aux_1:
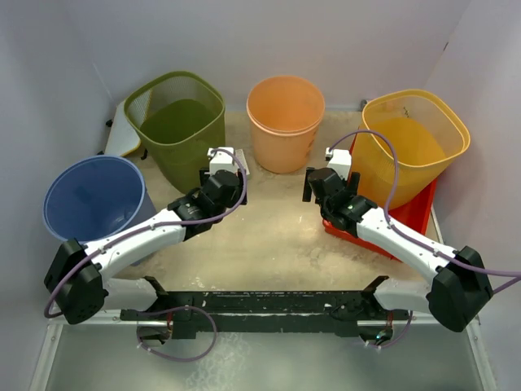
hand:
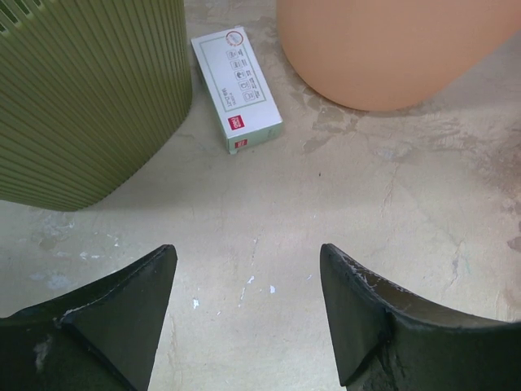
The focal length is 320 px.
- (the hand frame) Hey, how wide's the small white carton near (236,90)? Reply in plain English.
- Something like 54 mm.
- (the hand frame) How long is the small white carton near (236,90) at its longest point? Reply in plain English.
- I'd say 116 mm.
